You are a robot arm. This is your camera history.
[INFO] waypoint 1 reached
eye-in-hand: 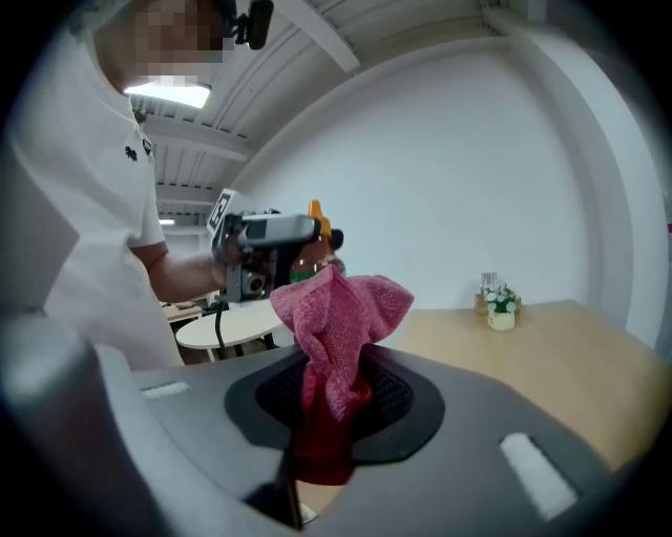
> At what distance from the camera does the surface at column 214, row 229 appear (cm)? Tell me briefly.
About 17.4 centimetres from the camera.
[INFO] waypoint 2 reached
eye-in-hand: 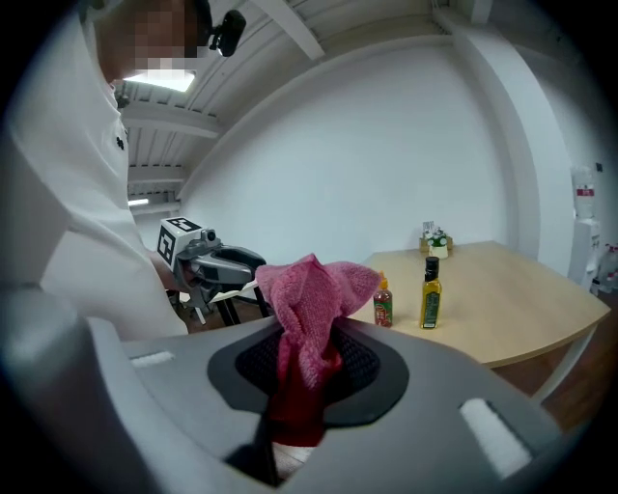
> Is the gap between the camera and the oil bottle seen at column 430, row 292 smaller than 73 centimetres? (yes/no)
Yes.
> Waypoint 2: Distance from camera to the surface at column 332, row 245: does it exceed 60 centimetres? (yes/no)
Yes.
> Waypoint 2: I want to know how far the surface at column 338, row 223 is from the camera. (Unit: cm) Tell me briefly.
About 126.2 centimetres.
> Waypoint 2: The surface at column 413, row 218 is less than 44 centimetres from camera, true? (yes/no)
No.
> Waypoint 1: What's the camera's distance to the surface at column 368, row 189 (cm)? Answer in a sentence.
The surface at column 368, row 189 sits about 100.5 centimetres away.
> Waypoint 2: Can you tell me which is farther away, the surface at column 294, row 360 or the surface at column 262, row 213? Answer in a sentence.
The farther one is the surface at column 262, row 213.
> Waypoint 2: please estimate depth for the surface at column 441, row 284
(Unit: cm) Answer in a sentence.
It's roughly 47.3 centimetres from the lens.
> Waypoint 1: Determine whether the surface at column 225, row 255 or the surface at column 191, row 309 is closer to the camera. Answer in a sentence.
The surface at column 225, row 255 is in front.
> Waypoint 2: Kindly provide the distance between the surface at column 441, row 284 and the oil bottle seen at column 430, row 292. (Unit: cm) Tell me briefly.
About 30.5 centimetres.
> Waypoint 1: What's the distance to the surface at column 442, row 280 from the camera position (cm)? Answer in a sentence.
The camera is 79.5 centimetres from the surface at column 442, row 280.
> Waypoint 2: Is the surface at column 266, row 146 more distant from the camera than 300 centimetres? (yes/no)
No.
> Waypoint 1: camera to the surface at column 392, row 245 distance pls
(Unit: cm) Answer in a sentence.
That's 95.3 centimetres.
